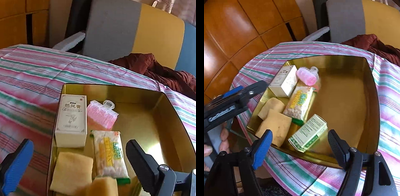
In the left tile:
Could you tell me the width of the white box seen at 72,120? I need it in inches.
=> 2.1 inches
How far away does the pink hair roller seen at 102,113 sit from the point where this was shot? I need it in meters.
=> 0.262 meters
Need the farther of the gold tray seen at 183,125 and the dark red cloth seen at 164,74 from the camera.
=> The dark red cloth
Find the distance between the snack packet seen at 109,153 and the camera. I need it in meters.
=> 0.203 meters
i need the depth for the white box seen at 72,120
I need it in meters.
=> 0.218 meters
